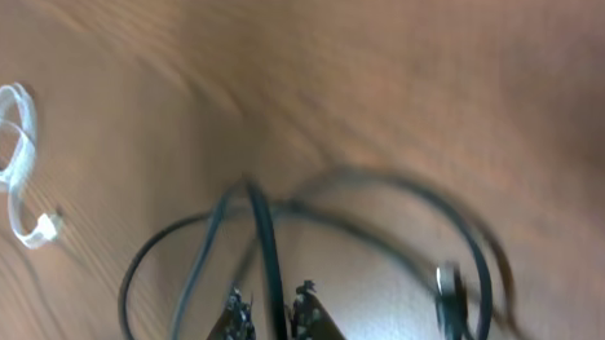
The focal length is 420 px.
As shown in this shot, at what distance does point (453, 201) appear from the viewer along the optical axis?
22.1cm

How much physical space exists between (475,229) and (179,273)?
19.9 cm

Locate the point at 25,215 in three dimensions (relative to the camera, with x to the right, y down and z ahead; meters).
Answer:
(-0.291, 0.047, 0.410)

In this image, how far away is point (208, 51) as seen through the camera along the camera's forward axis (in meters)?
0.317

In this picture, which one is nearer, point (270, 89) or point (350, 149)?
point (350, 149)

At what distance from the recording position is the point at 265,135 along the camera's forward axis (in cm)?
28.1

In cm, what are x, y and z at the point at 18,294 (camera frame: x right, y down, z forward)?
(-29.0, 12.7, 39.6)

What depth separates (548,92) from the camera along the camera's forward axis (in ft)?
0.685

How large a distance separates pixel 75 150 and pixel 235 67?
0.195 meters

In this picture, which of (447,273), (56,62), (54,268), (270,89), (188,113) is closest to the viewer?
(447,273)

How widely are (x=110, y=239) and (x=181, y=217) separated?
0.084m

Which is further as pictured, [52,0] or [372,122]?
[52,0]

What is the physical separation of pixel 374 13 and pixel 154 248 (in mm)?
227

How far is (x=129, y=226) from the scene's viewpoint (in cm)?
33.0

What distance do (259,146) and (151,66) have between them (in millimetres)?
138

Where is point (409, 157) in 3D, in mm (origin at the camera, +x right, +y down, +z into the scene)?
(57, -7, 234)

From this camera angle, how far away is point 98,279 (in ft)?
1.115

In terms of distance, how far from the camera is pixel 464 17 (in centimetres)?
23.2

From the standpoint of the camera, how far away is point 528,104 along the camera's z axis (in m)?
0.212

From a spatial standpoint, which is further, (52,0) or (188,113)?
(52,0)

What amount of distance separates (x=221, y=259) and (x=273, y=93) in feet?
0.387

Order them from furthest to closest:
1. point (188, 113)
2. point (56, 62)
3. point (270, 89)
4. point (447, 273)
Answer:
point (56, 62)
point (188, 113)
point (270, 89)
point (447, 273)

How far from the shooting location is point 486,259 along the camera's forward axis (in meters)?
0.210
